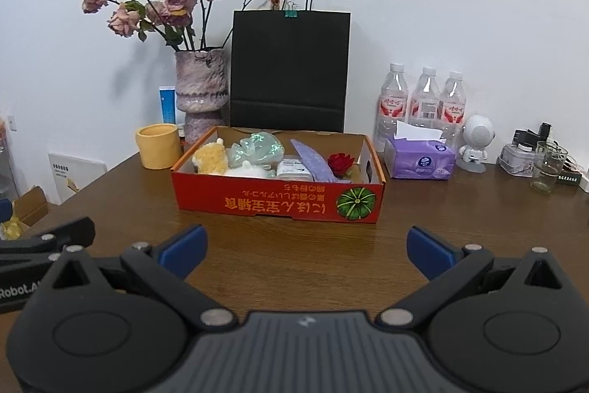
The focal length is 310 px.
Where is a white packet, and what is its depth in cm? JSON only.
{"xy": [293, 169], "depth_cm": 53.5}
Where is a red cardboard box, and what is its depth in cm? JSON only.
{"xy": [279, 201], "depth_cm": 45.2}
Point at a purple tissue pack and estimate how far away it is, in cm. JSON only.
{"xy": [420, 159], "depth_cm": 59.4}
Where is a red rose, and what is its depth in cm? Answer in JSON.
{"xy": [340, 163], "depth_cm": 59.9}
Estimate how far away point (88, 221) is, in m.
0.150
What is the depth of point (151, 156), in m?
0.592
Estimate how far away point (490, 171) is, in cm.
66.6
